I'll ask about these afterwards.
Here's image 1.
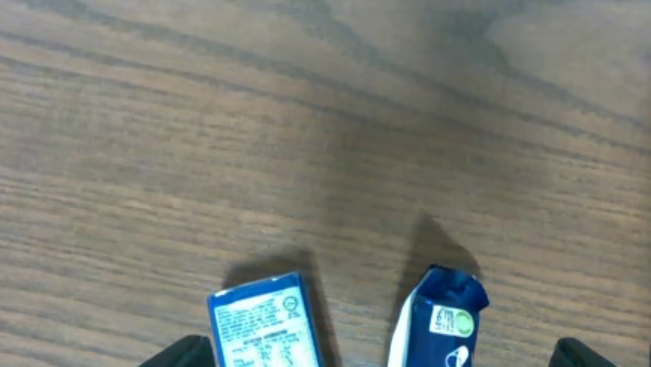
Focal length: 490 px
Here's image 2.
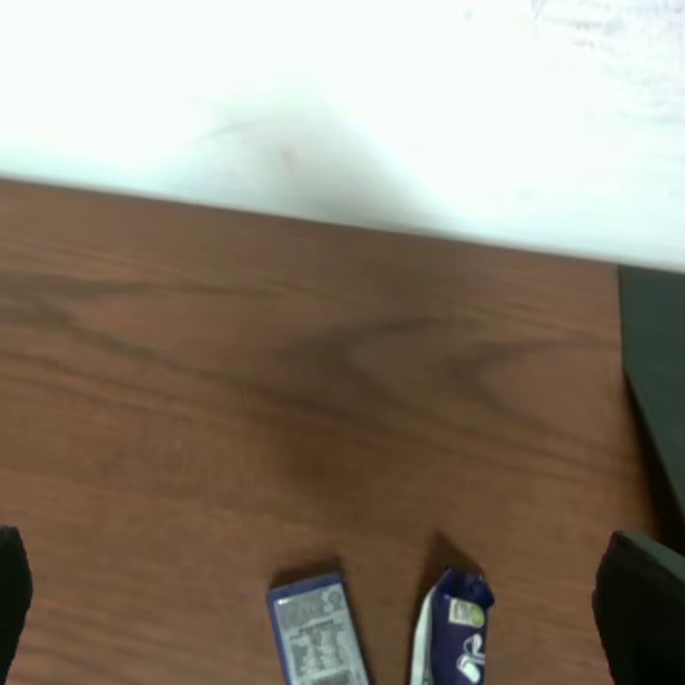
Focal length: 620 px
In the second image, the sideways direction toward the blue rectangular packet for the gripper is right.
